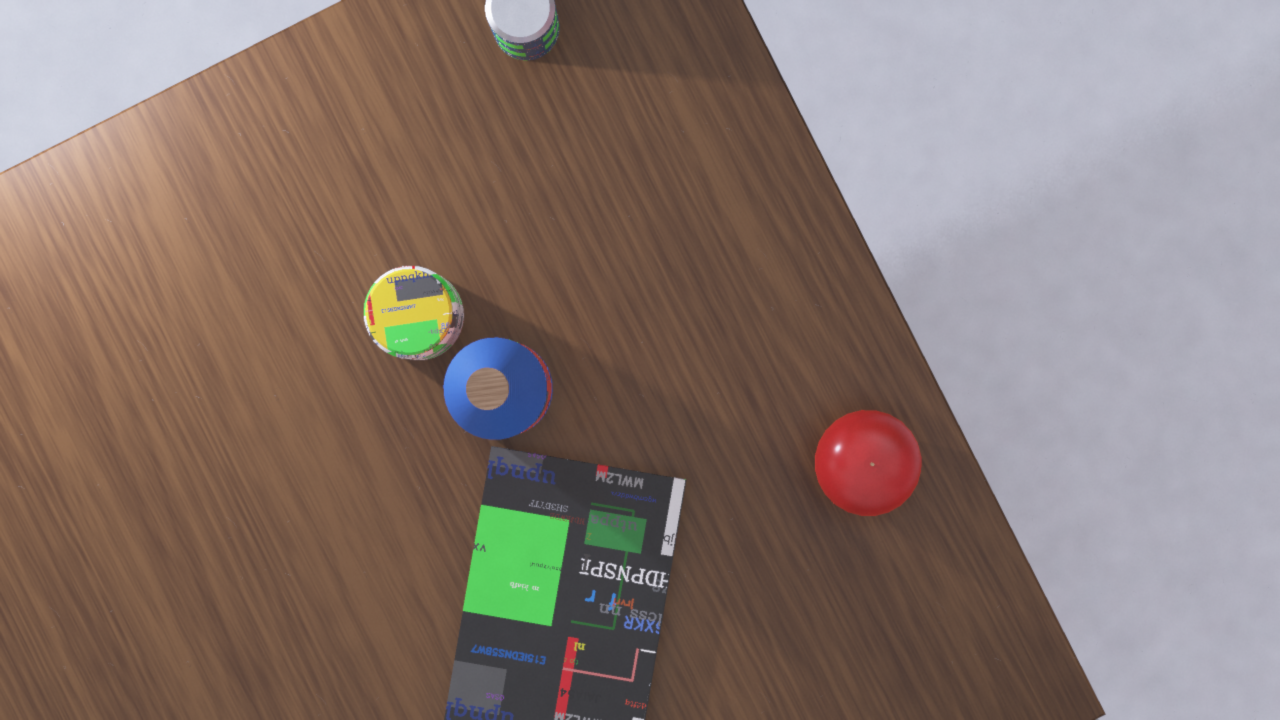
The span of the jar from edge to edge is 0.08 metres.
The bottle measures 0.08 metres across.
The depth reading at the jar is 2.35 metres.
